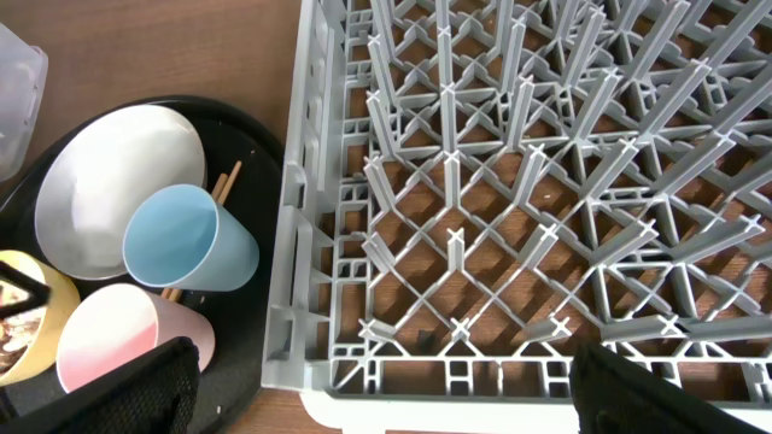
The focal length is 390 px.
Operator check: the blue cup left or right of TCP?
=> left
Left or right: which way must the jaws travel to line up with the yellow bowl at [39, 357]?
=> left
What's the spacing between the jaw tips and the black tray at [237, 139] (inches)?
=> 14.1
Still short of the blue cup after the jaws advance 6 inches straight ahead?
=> Yes.
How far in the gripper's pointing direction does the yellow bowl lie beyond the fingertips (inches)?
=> 6.6
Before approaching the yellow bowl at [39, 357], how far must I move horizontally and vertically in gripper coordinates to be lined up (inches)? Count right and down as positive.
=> -11.1, 6.5
